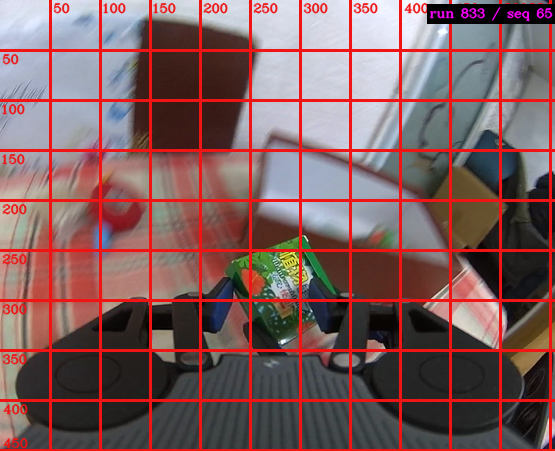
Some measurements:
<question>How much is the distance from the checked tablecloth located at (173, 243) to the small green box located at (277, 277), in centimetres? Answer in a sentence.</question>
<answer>From the checked tablecloth located at (173, 243) to the small green box located at (277, 277) it is 18.5 cm.</answer>
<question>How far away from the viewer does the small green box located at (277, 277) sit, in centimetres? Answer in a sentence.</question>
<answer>In this image, the depth of the small green box located at (277, 277) is roughly 14.5 cm.</answer>
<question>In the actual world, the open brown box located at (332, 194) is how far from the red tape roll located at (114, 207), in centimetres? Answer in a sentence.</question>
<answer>The red tape roll located at (114, 207) lies at a distance from the open brown box located at (332, 194) of about 31.4 cm.</answer>
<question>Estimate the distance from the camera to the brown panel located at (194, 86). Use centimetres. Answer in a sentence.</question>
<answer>The camera is separated from the brown panel located at (194, 86) by 37.4 cm.</answer>
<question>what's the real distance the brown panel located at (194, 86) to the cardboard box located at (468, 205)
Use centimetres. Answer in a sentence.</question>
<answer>The segment joining the brown panel located at (194, 86) and the cardboard box located at (468, 205) has a length of 130.6 cm.</answer>
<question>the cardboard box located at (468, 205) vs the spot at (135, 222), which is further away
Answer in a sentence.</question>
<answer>Between the spot at (135, 222) and the cardboard box located at (468, 205), the one that lies farther from the camera is the cardboard box located at (468, 205).</answer>
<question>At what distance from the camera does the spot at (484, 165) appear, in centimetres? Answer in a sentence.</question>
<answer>The distance from the camera to the spot at (484, 165) comes out to 111.0 cm.</answer>
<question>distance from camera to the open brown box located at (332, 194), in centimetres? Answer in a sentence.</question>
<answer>The camera is separated from the open brown box located at (332, 194) by 40.2 cm.</answer>
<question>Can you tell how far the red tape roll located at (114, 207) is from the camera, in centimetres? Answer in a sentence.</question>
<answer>The red tape roll located at (114, 207) lies at roughly 25.9 cm from the camera.</answer>
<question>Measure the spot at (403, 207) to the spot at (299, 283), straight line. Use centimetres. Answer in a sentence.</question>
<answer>The spot at (403, 207) and the spot at (299, 283) sit about 35.0 cm from each other.</answer>
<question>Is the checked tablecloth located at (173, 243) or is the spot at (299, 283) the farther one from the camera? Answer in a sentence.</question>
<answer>Of the checked tablecloth located at (173, 243) and the spot at (299, 283), the one farther from the camera is the checked tablecloth located at (173, 243).</answer>
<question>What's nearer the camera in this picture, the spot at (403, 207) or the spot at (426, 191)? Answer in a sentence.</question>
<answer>The nearer to the camera, of the spot at (403, 207) and the spot at (426, 191), is the spot at (403, 207).</answer>
